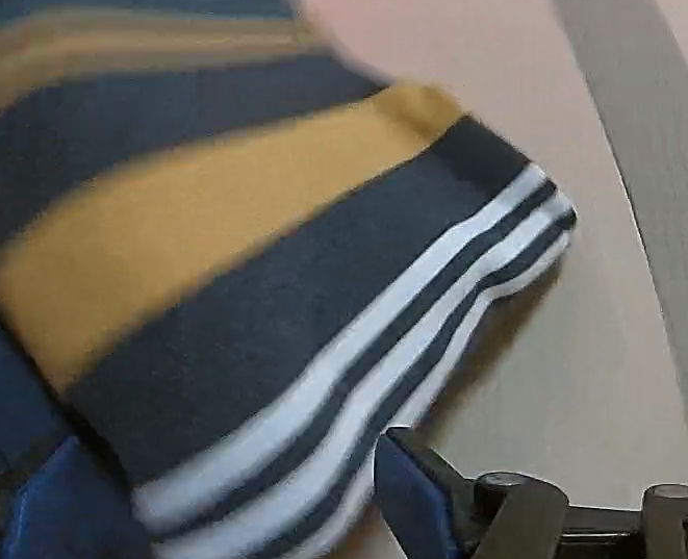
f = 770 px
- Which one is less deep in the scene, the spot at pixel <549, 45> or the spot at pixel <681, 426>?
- the spot at pixel <681, 426>
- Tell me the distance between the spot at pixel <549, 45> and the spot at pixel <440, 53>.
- 7.5 cm
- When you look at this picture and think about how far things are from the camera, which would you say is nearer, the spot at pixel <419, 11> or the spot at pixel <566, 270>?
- the spot at pixel <566, 270>
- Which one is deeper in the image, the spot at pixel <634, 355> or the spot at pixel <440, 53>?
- the spot at pixel <440, 53>
